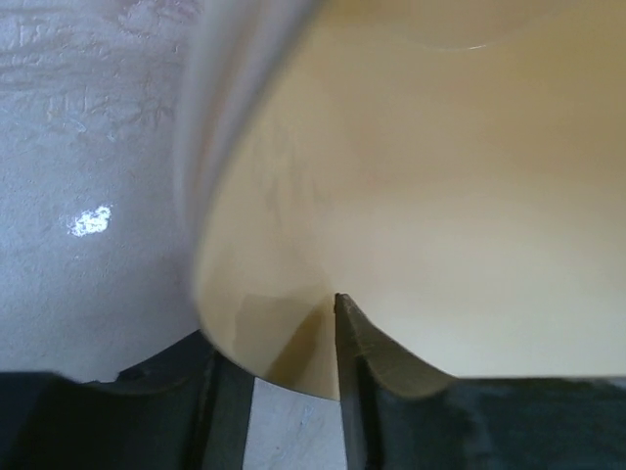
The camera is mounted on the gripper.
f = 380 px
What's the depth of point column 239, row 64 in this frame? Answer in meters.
Estimated at 0.207 m.

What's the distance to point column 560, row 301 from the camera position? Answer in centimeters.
The depth is 19.0 cm.

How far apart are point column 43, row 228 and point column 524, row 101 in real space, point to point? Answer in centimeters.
I'd say 24.1 cm.

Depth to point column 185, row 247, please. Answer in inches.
Maybe 7.3 in.

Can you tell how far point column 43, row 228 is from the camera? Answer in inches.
Its depth is about 6.1 in.

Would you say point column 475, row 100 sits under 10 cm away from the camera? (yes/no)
No

